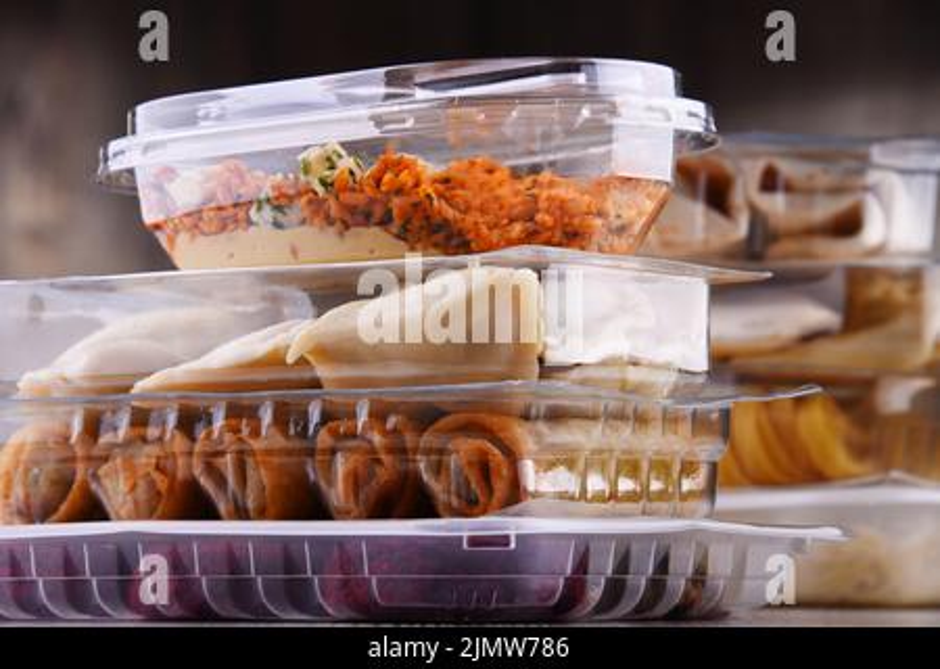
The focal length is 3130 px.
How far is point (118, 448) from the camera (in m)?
0.73
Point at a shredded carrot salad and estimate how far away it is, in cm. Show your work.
Position in the image: (441, 208)
Opposite edges: (153, 208), (659, 208)
Apparent size = 659 - 153 = 506 px
Physical size: about 11.6 cm
Depth = focal length * physical size / apparent size = 3130 * 11.6 / 506 = 71.8 cm
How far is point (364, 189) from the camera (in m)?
0.73
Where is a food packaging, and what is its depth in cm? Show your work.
Position in the image: (408, 159)
Opposite edges: (103, 180), (713, 139)
Apparent size = sqrt((713 - 103)^2 + (180 - 139)^2) = 611 px
Physical size: about 14.2 cm
Depth = focal length * physical size / apparent size = 3130 * 14.2 / 611 = 72.7 cm
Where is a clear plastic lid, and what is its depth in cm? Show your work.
Position in the image: (404, 109)
Opposite edges: (103, 151), (705, 105)
Apparent size = sqrt((705 - 103)^2 + (151 - 105)^2) = 604 px
Physical size: about 14.1 cm
Depth = focal length * physical size / apparent size = 3130 * 14.1 / 604 = 73.1 cm
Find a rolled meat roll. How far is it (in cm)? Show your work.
Position in the image: (255, 473)
Opposite edges: (197, 442), (320, 504)
Apparent size = sqrt((320 - 197)^2 + (504 - 442)^2) = 138 px
Physical size: about 3.1 cm
Depth = focal length * physical size / apparent size = 3130 * 3.1 / 138 = 70.3 cm
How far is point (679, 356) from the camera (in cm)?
72.4
